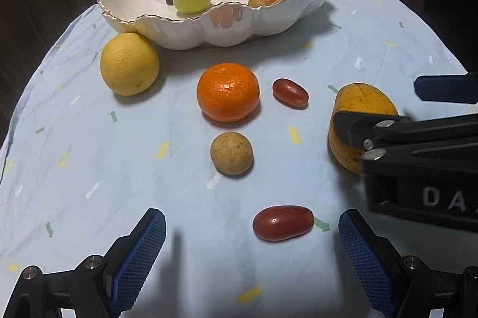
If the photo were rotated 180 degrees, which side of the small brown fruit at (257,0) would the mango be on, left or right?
Left.

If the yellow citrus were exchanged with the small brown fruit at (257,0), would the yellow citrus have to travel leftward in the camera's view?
No.

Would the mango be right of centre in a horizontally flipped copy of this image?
No.

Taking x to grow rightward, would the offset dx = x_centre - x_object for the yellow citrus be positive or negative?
Positive.

